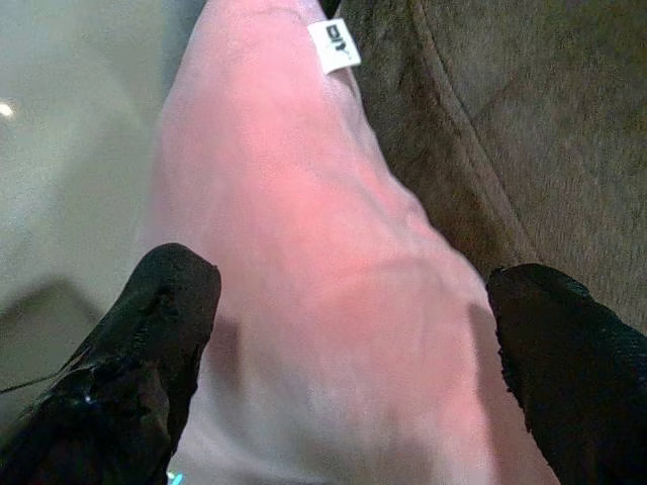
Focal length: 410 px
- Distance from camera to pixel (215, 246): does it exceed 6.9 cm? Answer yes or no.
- yes
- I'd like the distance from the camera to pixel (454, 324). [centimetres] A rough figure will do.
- Somewhere near 11 cm.
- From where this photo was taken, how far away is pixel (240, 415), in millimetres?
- It's about 133 mm away.
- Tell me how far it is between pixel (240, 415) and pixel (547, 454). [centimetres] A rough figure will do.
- Just about 9 cm.
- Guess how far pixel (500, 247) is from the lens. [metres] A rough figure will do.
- I'd estimate 0.17 m.
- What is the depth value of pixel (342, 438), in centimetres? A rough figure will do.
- Its depth is about 11 cm.
